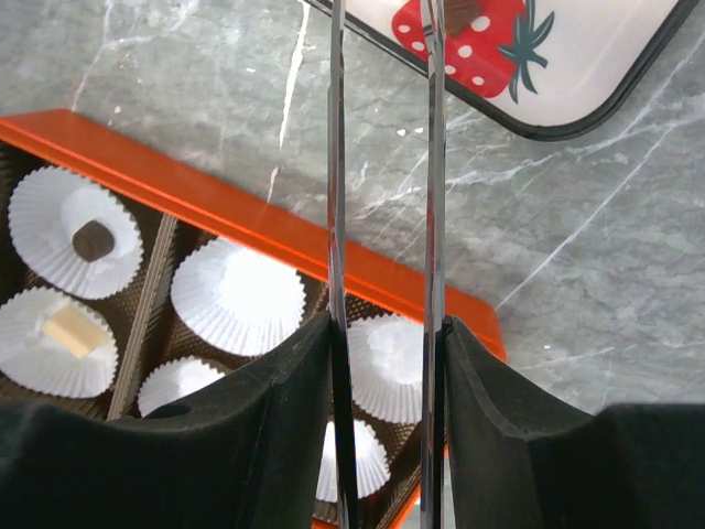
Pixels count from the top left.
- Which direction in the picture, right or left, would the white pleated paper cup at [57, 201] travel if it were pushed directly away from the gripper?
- left
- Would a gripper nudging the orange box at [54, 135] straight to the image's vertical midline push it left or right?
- right
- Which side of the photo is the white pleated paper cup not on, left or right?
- right
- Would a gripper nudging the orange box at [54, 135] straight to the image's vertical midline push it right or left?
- right
